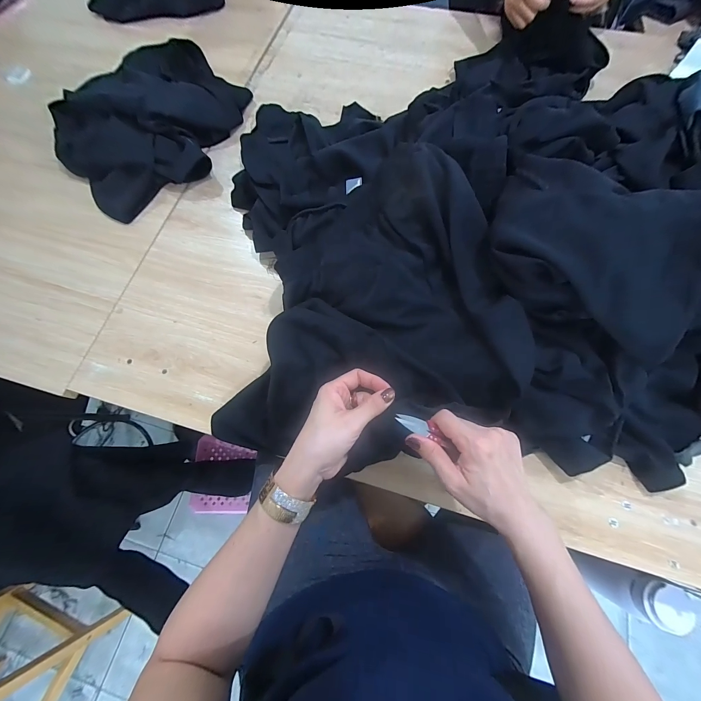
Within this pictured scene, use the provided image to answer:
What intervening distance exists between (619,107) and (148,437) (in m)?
1.483

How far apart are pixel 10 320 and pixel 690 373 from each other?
3.437 ft

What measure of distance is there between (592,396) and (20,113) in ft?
4.072

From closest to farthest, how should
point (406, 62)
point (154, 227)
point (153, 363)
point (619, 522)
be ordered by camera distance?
point (619, 522), point (153, 363), point (154, 227), point (406, 62)

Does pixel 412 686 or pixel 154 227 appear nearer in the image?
pixel 412 686

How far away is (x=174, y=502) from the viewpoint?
1.127m

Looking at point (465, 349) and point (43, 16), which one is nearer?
point (465, 349)

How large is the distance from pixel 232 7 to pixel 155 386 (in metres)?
1.019

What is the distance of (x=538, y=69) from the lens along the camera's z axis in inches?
26.76

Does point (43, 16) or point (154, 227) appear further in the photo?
point (43, 16)

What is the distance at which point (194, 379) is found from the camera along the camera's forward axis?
50.3 cm

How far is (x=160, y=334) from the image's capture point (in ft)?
1.742

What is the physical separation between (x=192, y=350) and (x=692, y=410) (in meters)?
0.758

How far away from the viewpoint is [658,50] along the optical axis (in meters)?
0.720

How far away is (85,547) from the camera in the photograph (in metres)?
0.603

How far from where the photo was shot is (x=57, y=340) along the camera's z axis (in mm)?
509

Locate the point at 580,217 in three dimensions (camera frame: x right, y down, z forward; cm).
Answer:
(23.6, -13.6, 31.3)

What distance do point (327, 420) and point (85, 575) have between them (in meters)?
0.700

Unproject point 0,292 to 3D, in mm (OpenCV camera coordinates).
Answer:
(-620, -103, 541)

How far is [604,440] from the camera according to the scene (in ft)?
1.374

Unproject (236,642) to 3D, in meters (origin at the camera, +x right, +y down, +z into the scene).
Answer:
(-0.100, 0.257, 0.269)

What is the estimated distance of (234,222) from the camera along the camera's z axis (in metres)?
0.603

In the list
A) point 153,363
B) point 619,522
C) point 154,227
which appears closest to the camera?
point 619,522
